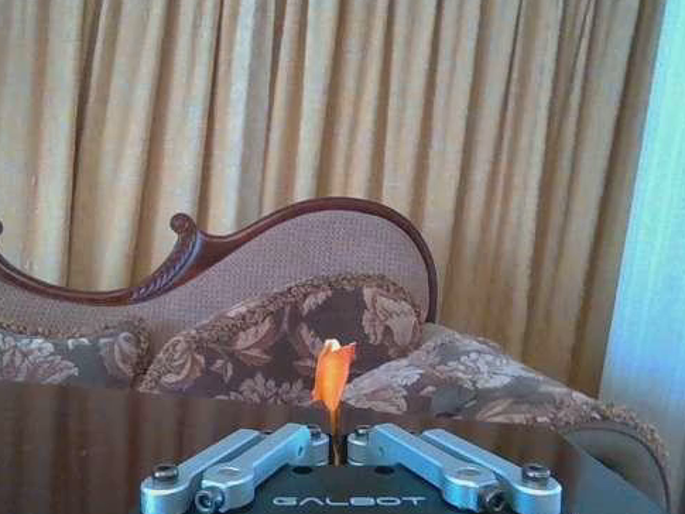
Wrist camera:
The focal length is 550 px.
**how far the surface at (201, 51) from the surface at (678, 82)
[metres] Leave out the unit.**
1.65

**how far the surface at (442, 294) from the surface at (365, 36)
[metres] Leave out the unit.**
1.09

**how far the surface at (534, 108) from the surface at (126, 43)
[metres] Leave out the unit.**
1.65

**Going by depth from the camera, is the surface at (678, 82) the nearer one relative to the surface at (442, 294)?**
Yep.

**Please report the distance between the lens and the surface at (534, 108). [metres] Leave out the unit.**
2.38

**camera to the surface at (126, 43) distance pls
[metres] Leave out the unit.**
2.09

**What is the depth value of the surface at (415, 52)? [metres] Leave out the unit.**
2.30

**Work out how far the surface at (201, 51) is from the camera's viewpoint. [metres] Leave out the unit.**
2.11

